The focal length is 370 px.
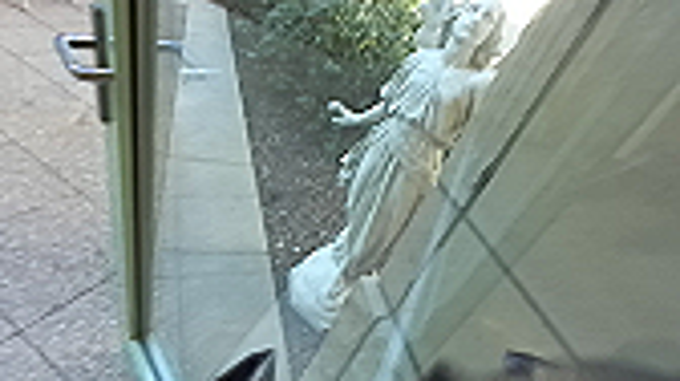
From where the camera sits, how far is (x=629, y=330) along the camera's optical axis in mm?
167

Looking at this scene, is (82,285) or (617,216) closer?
(617,216)

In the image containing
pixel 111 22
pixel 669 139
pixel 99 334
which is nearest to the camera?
pixel 669 139

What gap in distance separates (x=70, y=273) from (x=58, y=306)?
0.107 m

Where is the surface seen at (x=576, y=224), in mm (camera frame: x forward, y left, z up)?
(180, -117, -17)

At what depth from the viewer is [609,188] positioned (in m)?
0.168

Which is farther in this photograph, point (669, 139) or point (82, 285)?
point (82, 285)

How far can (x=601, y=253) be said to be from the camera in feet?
0.564

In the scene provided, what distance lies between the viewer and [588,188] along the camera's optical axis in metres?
0.174

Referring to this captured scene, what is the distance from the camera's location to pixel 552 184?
18.8 centimetres

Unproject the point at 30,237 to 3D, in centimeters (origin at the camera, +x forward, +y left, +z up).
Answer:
(123.6, 104.5, -15.8)

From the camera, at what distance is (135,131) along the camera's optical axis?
28.45 inches

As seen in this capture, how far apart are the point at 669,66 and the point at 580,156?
4.8 centimetres

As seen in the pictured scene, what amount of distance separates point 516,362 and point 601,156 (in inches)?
4.66

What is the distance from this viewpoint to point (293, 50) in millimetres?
416

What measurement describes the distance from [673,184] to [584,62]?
0.068 meters

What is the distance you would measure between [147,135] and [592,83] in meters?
0.761

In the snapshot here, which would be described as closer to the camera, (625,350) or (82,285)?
(625,350)

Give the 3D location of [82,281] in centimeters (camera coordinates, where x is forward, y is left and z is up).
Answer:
(121.4, 85.1, -30.3)

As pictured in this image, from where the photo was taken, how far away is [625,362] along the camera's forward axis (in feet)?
0.552

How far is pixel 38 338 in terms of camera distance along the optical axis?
1064 mm

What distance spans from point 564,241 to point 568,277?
1.8cm

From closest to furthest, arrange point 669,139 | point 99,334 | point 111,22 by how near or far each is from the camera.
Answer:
1. point 669,139
2. point 111,22
3. point 99,334
